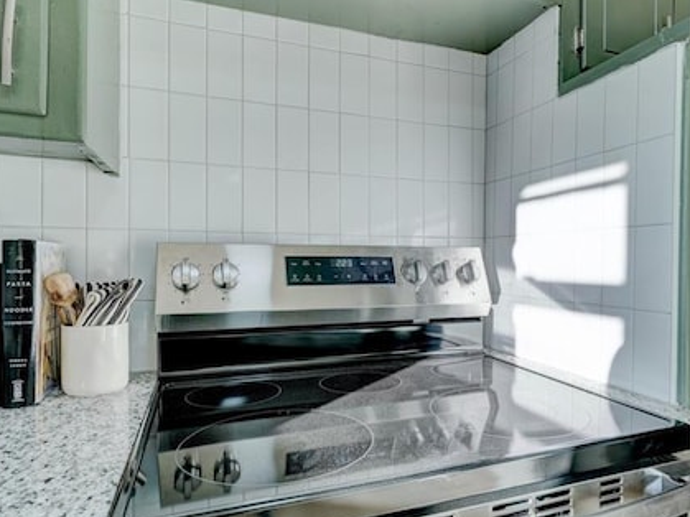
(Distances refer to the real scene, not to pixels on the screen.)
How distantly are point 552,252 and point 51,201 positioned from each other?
3.89 feet

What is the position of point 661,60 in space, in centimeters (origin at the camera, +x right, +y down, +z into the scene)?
(62, -39, 91)

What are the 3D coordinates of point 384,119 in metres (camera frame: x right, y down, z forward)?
(0.12, -0.41, 1.45)

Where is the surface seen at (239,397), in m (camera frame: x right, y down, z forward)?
(-0.21, 0.29, 1.05)

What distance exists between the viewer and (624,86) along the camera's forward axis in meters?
1.00

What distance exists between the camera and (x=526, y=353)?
1.30 m

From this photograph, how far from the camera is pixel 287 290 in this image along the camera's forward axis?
1215 millimetres

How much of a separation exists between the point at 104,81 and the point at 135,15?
1.00 feet

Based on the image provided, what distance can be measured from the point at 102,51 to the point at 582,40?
1.08 metres

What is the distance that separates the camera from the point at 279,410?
95cm

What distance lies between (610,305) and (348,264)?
0.63 metres

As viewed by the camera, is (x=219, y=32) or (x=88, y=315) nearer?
(x=88, y=315)

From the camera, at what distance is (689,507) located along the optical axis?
741 millimetres

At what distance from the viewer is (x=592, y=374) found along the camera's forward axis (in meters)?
1.07

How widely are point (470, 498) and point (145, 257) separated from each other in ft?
3.12

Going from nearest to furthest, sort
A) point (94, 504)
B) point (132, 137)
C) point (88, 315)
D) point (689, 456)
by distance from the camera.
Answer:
point (94, 504)
point (689, 456)
point (88, 315)
point (132, 137)

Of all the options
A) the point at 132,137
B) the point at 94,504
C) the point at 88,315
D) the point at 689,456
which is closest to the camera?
the point at 94,504

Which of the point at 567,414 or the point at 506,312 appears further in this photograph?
the point at 506,312

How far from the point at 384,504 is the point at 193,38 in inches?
46.7

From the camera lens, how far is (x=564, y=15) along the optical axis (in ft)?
3.95

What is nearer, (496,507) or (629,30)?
(496,507)

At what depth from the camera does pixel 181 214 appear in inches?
50.7

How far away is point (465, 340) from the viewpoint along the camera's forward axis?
1.38 m
